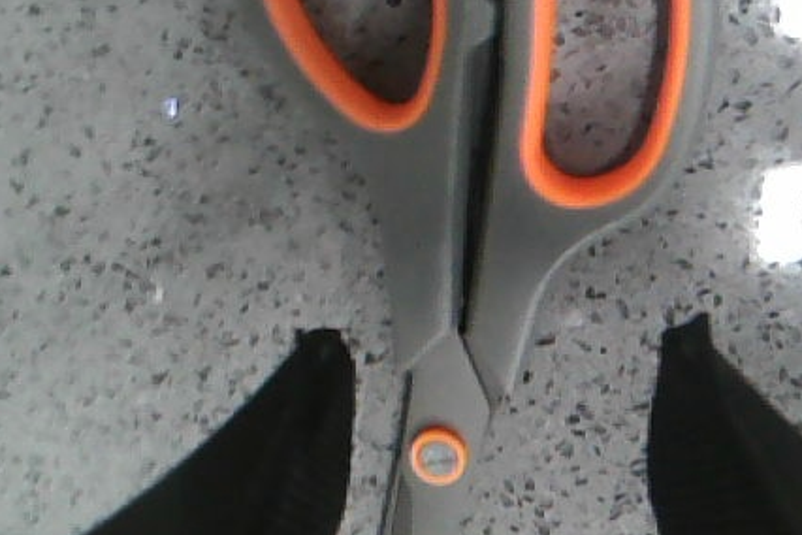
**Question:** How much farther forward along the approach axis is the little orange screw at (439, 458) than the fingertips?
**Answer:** ~4 centimeters

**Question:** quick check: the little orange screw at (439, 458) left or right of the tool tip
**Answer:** Left

